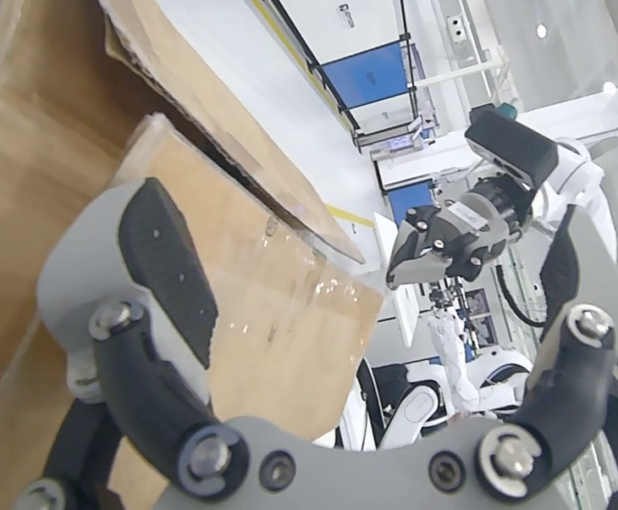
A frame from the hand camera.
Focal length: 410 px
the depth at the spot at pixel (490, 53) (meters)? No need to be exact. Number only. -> 5.72
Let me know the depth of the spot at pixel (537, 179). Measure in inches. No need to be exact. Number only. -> 11
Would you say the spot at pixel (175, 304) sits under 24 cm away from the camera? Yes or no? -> yes
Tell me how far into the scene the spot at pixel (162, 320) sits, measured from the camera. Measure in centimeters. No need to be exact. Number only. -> 9
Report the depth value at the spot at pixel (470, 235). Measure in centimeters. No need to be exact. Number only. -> 33
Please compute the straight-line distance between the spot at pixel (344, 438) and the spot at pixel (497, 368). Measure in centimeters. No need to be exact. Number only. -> 76
